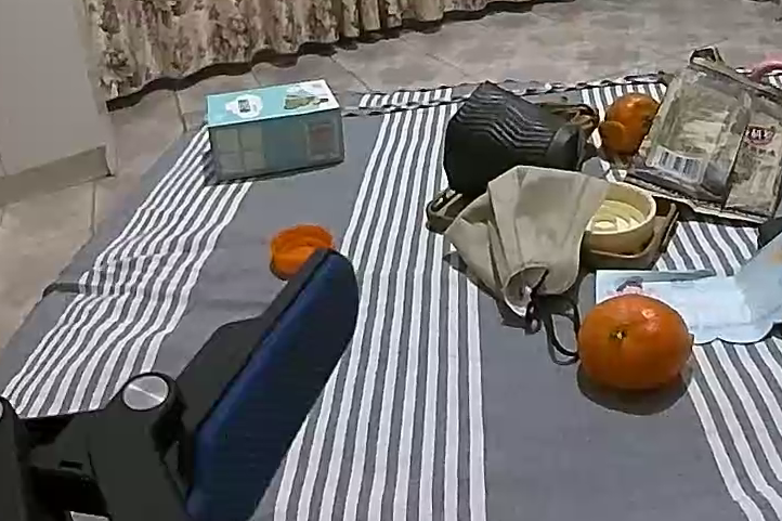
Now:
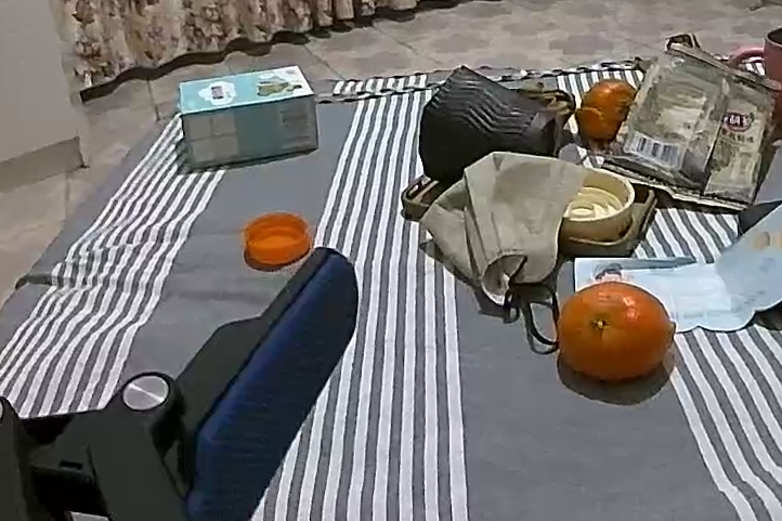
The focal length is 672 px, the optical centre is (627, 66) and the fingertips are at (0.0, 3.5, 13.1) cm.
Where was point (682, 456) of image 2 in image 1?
[698, 466]
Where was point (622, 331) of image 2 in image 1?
[641, 342]
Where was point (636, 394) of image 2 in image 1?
[653, 405]
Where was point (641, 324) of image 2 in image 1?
[659, 336]
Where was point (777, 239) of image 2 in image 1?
out of view
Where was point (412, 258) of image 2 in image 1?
[436, 269]
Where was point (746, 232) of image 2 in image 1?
[766, 245]
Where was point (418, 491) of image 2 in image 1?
[438, 496]
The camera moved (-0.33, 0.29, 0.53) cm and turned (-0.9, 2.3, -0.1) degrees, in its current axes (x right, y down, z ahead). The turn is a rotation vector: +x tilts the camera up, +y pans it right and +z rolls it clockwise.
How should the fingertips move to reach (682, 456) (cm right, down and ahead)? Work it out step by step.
Same point in image 1: (698, 466)
Lens distortion: too large to triangulate
Estimated depth ≈ 22.7 cm
Right of the camera ≈ 2.2 cm
Down from the camera ≈ 15.1 cm
Offset = (right, down, depth) - fingertips = (2.2, 15.1, 22.7) - (0.0, 3.5, 13.1) = (2.2, 11.6, 9.6) cm
Between the fingers? no
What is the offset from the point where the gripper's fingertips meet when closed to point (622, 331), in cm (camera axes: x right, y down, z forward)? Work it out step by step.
Same point in image 1: (641, 342)
Lens distortion: too large to triangulate
Estimated depth ≈ 26.2 cm
Right of the camera ≈ -0.2 cm
Down from the camera ≈ 10.9 cm
Offset = (right, down, depth) - fingertips = (-0.2, 10.9, 26.2) - (0.0, 3.5, 13.1) = (-0.2, 7.4, 13.1) cm
Between the fingers? no
